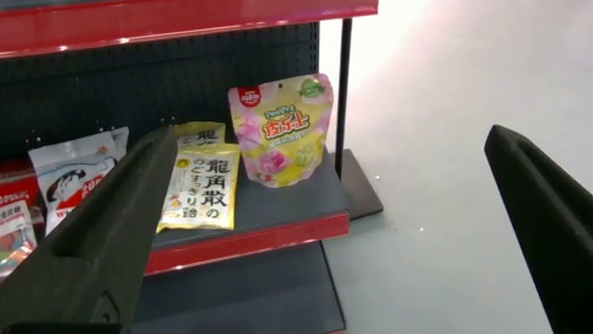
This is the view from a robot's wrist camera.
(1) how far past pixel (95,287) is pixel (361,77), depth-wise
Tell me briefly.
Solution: Approximately 1.83m.
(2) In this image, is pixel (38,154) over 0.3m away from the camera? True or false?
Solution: True
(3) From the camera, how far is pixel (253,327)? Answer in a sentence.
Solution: Its depth is about 1.01m.
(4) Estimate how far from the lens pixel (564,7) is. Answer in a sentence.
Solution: The camera is 2.41m from pixel (564,7).
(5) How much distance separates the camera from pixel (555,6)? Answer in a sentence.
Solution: I'd say 2.41m.
